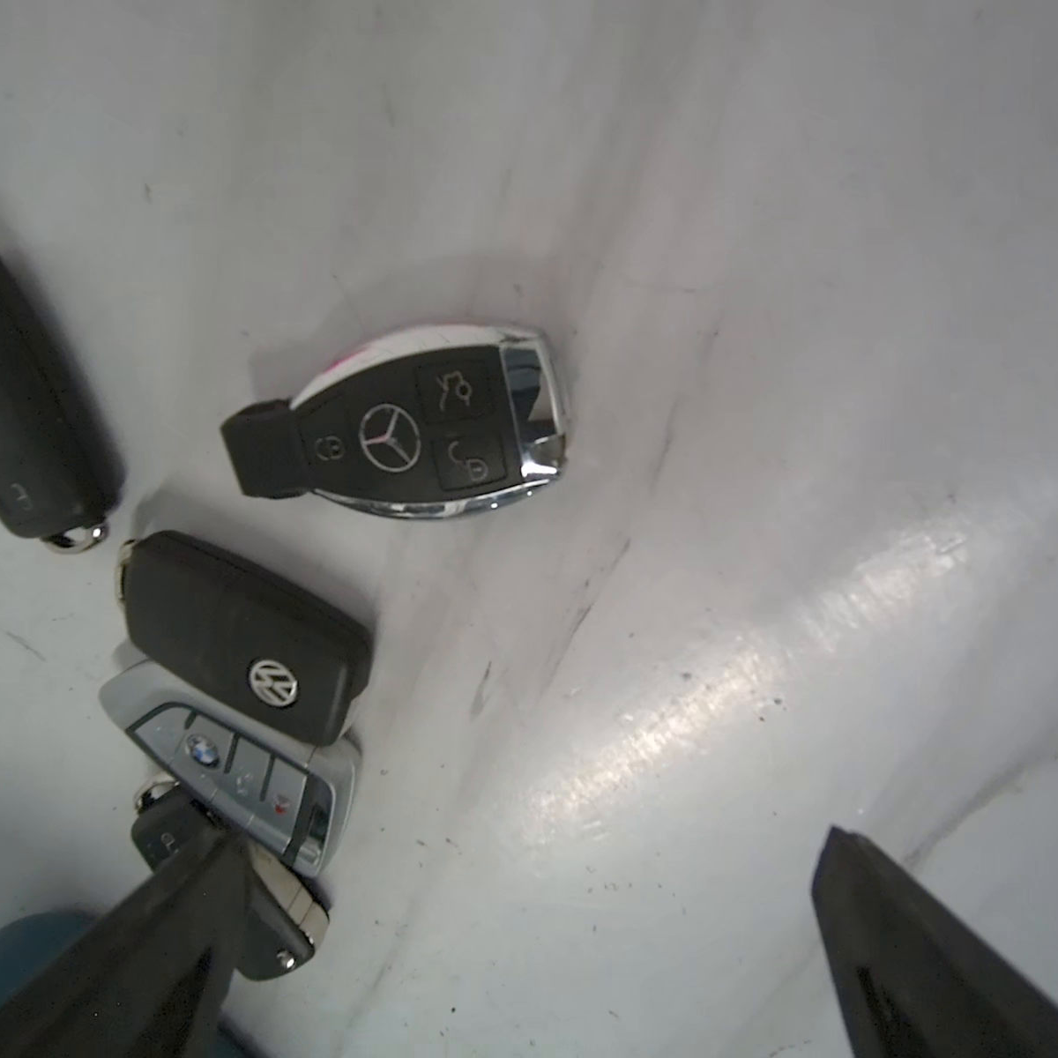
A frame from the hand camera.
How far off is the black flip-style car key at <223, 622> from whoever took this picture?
0.138 m

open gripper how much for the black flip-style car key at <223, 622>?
0.033 m

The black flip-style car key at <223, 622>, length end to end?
0.065 m

